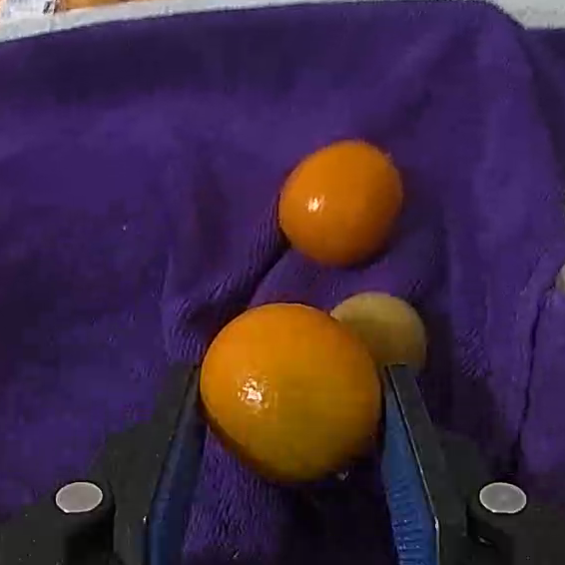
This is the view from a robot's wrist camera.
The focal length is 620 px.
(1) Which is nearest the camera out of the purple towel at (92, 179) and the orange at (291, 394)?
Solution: The orange
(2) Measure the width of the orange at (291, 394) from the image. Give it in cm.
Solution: ~3.4 cm
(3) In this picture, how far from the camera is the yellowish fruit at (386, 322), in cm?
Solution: ~13.2 cm
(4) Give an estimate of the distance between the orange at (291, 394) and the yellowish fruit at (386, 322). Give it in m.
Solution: ~0.039 m
